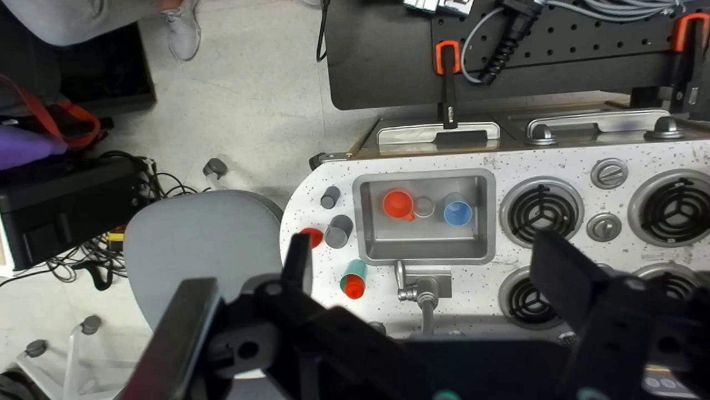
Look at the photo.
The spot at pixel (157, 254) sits 1.049 metres from the camera.
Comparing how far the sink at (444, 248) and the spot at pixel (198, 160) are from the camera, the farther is the spot at pixel (198, 160).
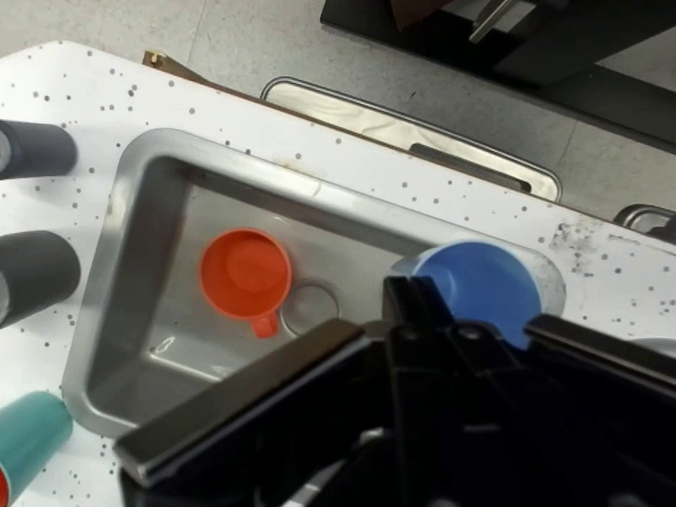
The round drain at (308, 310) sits 0.365 metres from the camera.
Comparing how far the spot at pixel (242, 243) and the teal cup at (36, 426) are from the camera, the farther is the spot at pixel (242, 243).
